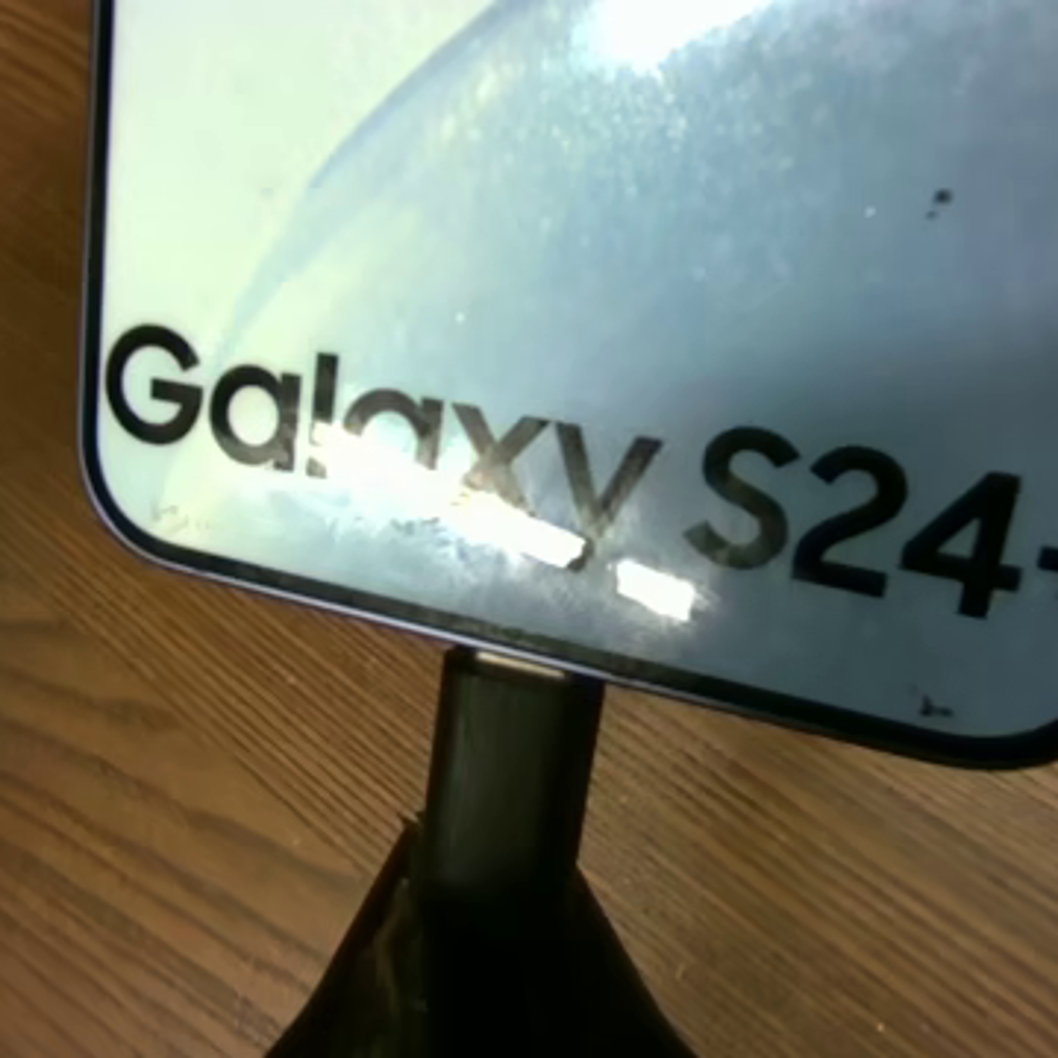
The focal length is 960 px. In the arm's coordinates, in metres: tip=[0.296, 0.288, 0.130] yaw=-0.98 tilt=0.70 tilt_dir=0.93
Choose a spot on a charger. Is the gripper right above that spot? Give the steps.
Charger: pixel (518, 747)
Going straight down, the gripper lands at: (665, 799)
Error right in the image ≈ 0.008 m, after correcting for the viewing angle (in raw pixels, the point is left of the landing spot)
Error up in the image ≈ 0.012 m
Image right, in the arm's axes = (cos(yaw), sin(yaw)) = (cos(-0.98), sin(-0.98)) = (0.557, -0.830)
Image up, in the arm's axes = (-sin(yaw), cos(yaw)) = (0.830, 0.557)
Move = error right * image right + error up * image up = 0.008 * (0.557, -0.830) + 0.012 * (0.830, 0.557) = (0.014, 0.000) m
New position = tip + move = (0.296, 0.288) + (0.014, 0.000) = (0.310, 0.288) m
Distance to move = sqrt(0.014^2 + 0.000^2) = 0.014 m
Lined up (within 0.02 m)? 0.014 < 0.02, so yes
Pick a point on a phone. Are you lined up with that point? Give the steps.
Phone: pixel (695, 265)
Going straight down, the gripper lands at: (665, 799)
Error right in the image ≈ 0.024 m
Error up in the image ≈ 0.041 m
Image right, in the arm's axes = (cos(yaw), sin(yaw)) = (cos(-0.98), sin(-0.98)) = (0.557, -0.830)
Image up, in the arm's axes = (-sin(yaw), cos(yaw)) = (0.830, 0.557)
Move = error right * image right + error up * image up = 0.024 * (0.557, -0.830) + 0.041 * (0.830, 0.557) = (0.047, 0.003) m
New position = tip + move = (0.296, 0.288) + (0.047, 0.003) = (0.343, 0.291) m
Distance to move = sqrt(0.047^2 + 0.003^2) = 0.047 m
Lined up (within 0.02 m)? 0.047 >= 0.02, so no
